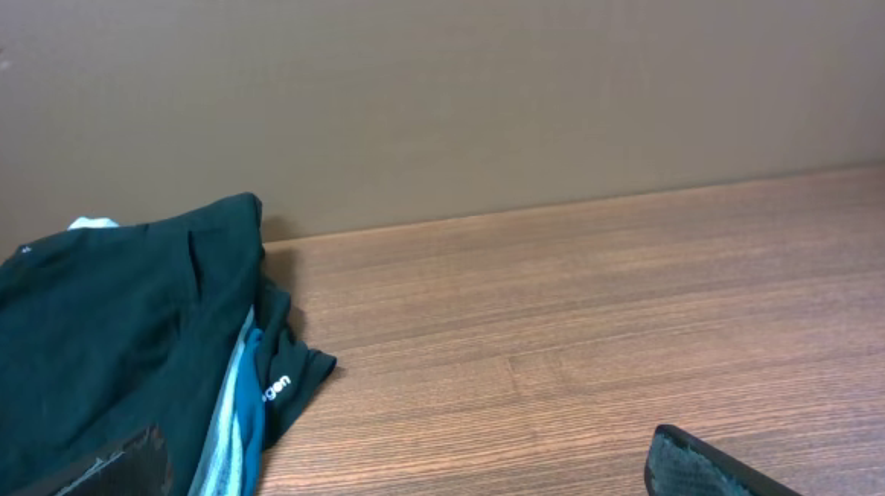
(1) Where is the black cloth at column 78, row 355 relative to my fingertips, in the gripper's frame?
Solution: left by 23.8 centimetres, down by 13.2 centimetres, forward by 21.7 centimetres
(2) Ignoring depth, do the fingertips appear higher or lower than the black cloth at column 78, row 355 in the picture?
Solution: lower
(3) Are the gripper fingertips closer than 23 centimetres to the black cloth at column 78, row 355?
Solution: no
